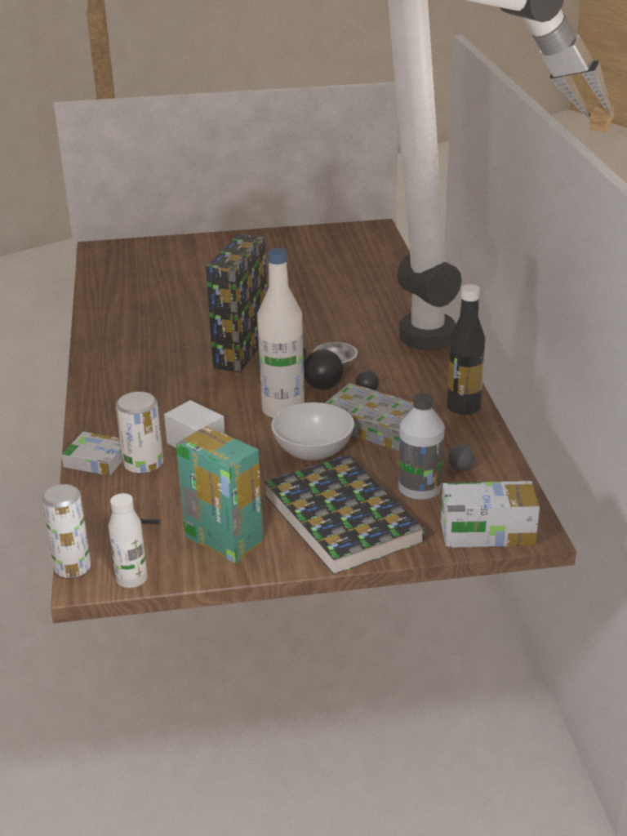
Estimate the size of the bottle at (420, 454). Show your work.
Actual size ≈ 17.2 cm
Edge pixels: (420, 498), (422, 393)
Apparent size = √((422 − 420)² + (498 − 393)²) = 105 px
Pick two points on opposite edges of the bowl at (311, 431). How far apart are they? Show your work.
Actual size ≈ 13.3 cm
Edge pixels: (273, 431), (352, 431)
Apparent size = 352 − 273 = 79 px
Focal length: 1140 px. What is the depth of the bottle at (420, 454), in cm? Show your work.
Distance from the camera = focal length × actual size / apparent size = 1140 × 17.2 / 105 = 186.7 cm
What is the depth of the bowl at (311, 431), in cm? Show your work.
Distance from the camera = focal length × actual size / apparent size = 1140 × 13.3 / 79 = 191.9 cm
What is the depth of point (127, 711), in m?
2.311
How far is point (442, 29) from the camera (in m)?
5.056
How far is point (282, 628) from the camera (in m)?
2.513
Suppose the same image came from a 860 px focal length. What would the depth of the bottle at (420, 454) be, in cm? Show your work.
Distance from the camera = focal length × actual size / apparent size = 860 × 17.2 / 105 = 140.9 cm
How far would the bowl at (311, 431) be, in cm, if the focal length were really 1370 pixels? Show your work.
Distance from the camera = focal length × actual size / apparent size = 1370 × 13.3 / 79 = 230.6 cm
